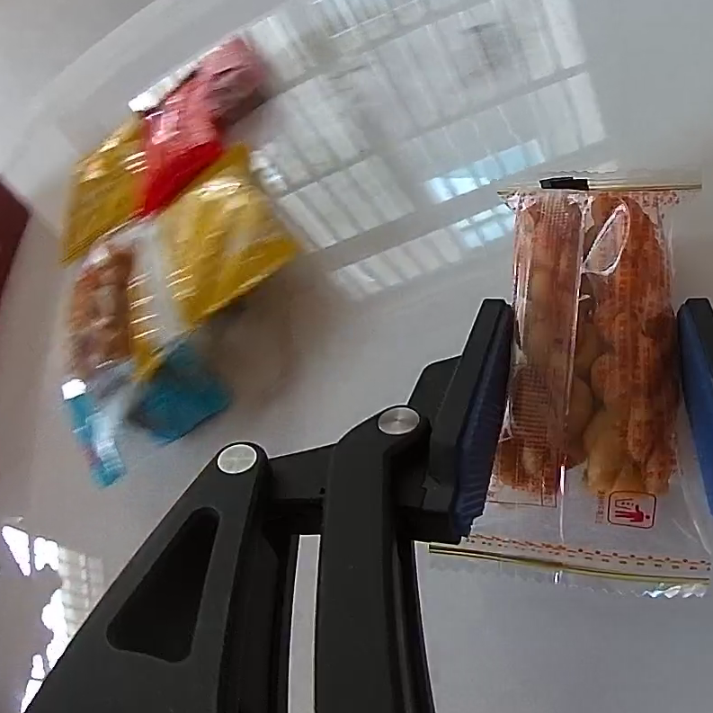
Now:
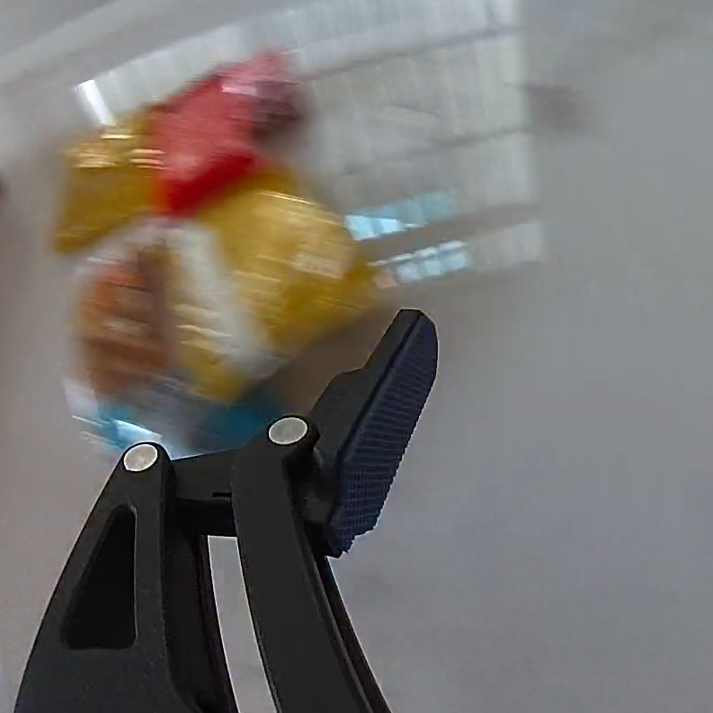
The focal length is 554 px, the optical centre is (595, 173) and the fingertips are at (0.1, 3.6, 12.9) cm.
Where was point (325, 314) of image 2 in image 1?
[242, 289]
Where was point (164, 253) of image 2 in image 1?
[131, 250]
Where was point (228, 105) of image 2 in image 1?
[199, 99]
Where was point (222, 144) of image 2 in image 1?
[193, 138]
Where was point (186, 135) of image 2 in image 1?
[166, 134]
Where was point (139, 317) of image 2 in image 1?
[111, 314]
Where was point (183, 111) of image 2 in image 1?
[165, 111]
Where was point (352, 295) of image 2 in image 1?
[269, 267]
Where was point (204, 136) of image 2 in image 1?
[179, 132]
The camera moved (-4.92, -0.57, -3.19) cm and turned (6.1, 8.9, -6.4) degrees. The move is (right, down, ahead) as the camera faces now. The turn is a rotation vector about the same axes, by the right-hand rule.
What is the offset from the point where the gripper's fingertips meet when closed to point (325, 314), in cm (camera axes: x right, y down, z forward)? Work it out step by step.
Match in image 1: (242, 289)
Lens distortion: too large to triangulate
Depth ≈ 14.8 cm
Right of the camera ≈ -8.1 cm
Down from the camera ≈ 4.2 cm
Offset = (right, down, depth) − fingertips = (-8.1, 4.2, 14.8) − (0.1, 3.6, 12.9) = (-8.2, 0.6, 1.9) cm
Between the fingers? no
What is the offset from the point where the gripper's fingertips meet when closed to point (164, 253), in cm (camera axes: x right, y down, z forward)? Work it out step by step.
Match in image 1: (131, 250)
Lens distortion: too large to triangulate
Depth ≈ 16.6 cm
Right of the camera ≈ -16.8 cm
Down from the camera ≈ 3.1 cm
Offset = (right, down, depth) − fingertips = (-16.8, 3.1, 16.6) − (0.1, 3.6, 12.9) = (-16.9, -0.5, 3.7) cm
Between the fingers? no
